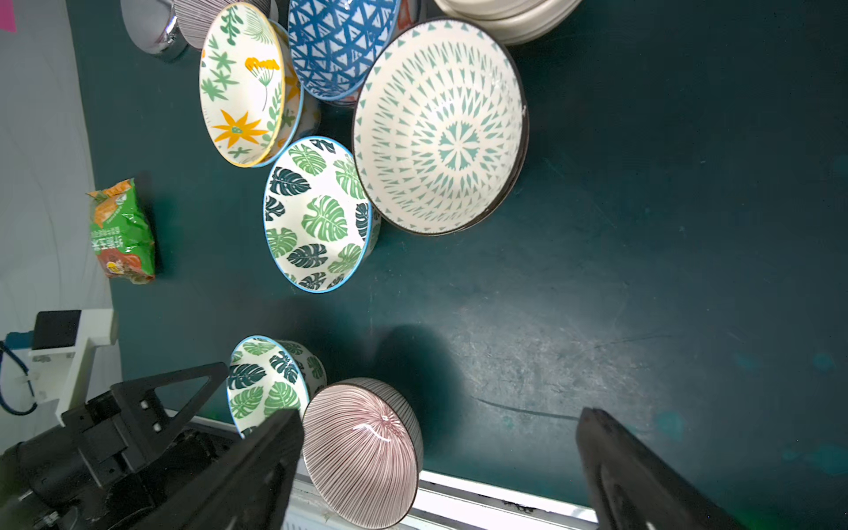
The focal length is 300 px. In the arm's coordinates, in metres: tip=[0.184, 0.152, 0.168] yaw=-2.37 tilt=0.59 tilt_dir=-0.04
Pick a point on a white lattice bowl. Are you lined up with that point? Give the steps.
White lattice bowl: pixel (440, 122)
Spot straight below the gripper: (512, 320)
Offset right in the image ≈ -0.052 m
Offset up in the image ≈ 0.145 m
Image right, in the arm's axes = (cos(yaw), sin(yaw)) = (cos(-2.37), sin(-2.37)) = (-0.717, -0.697)
Image up, in the arm's axes = (-sin(yaw), cos(yaw)) = (0.697, -0.717)
Move = offset right * image right + offset up * image up = -0.052 * (-0.717, -0.697) + 0.145 * (0.697, -0.717) = (0.138, -0.068) m
Goal = tip + move = (0.184, 0.152) + (0.138, -0.068) = (0.322, 0.084) m
Distance to move = sqrt(0.138^2 + (-0.068)^2) = 0.154 m
Lined up (within 0.02 m)? 0.154 >= 0.02, so no
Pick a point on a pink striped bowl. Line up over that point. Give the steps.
Pink striped bowl: pixel (363, 444)
Spot straight below the gripper: (512, 320)
Offset right in the image ≈ -0.126 m
Offset up in the image ≈ -0.114 m
Image right, in the arm's axes = (cos(yaw), sin(yaw)) = (cos(-2.37), sin(-2.37)) = (-0.717, -0.697)
Image up, in the arm's axes = (-sin(yaw), cos(yaw)) = (0.697, -0.717)
Move = offset right * image right + offset up * image up = -0.126 * (-0.717, -0.697) + (-0.114) * (0.697, -0.717) = (0.011, 0.170) m
Goal = tip + move = (0.184, 0.152) + (0.011, 0.170) = (0.195, 0.322) m
Distance to move = sqrt(0.011^2 + 0.170^2) = 0.170 m
Lined up to begin with (within 0.02 m)? 0.170 >= 0.02, so no
